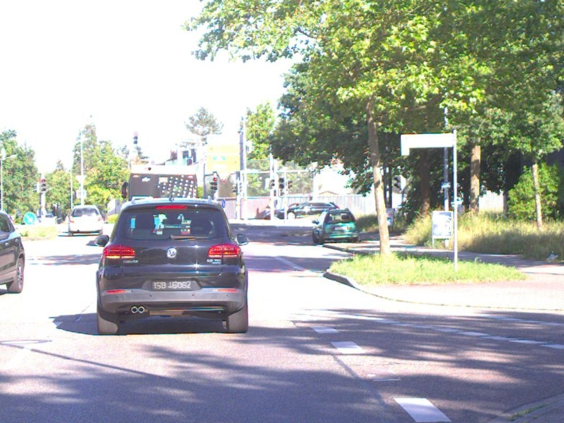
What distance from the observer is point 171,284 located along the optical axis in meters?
21.4

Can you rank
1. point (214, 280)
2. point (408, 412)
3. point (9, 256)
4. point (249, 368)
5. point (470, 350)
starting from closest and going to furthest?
point (408, 412)
point (249, 368)
point (470, 350)
point (214, 280)
point (9, 256)

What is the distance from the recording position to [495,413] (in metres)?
14.2

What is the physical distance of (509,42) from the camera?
1625 inches

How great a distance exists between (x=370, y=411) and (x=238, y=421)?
111 centimetres

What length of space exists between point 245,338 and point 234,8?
65.1 ft

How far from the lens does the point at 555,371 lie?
17.5 m

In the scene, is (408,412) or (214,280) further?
(214,280)

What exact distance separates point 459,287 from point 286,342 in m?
13.9

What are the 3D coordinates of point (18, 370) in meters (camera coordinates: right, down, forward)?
(-2.56, 1.53, 17.92)

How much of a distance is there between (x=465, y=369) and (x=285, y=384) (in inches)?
85.9

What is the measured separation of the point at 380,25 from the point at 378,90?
2271mm

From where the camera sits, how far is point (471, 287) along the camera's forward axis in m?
34.4

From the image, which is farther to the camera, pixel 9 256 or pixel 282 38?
pixel 282 38

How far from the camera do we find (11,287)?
104 ft

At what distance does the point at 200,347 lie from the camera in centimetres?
2083

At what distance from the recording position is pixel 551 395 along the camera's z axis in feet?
50.4

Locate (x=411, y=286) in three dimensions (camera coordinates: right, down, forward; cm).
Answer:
(246, 142, 3544)

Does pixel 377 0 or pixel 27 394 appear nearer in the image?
pixel 27 394

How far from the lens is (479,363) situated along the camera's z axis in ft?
60.5

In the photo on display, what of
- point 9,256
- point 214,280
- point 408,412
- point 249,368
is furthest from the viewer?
point 9,256

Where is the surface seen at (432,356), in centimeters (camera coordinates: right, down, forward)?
(155, 148, 1921)

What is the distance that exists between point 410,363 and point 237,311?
11.9ft
